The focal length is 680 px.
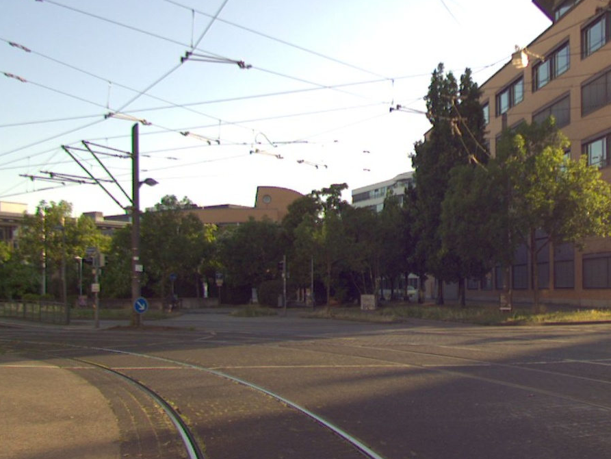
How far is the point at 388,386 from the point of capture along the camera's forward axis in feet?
31.4

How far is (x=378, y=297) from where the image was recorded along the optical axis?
48.5 meters

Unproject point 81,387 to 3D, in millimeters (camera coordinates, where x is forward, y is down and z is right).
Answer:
(10882, 2326, -3303)

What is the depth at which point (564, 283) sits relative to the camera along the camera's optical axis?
43005mm

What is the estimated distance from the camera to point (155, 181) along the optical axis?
31007 millimetres

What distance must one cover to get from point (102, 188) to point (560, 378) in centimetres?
2358

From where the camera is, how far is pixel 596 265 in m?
38.8

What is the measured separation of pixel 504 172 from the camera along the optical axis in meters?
30.1

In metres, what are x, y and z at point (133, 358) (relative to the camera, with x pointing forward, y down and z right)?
(15.13, 2.68, -3.55)

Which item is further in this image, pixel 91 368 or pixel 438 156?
pixel 438 156

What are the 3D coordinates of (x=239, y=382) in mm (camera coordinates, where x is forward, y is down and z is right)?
(10828, 2314, -985)

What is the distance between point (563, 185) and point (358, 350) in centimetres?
1745

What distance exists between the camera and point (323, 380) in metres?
10.5

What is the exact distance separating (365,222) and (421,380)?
38.2 meters

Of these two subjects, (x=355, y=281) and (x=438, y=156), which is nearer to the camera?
(x=438, y=156)

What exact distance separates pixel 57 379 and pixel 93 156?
17.9 m

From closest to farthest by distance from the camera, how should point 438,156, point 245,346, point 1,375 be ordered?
point 1,375
point 245,346
point 438,156

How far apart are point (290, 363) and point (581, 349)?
637 cm

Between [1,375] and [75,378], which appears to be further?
[1,375]

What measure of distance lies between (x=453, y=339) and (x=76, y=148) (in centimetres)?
1804

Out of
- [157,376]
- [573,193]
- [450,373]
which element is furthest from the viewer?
[573,193]

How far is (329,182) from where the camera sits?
56.5 meters

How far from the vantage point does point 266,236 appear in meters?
56.0
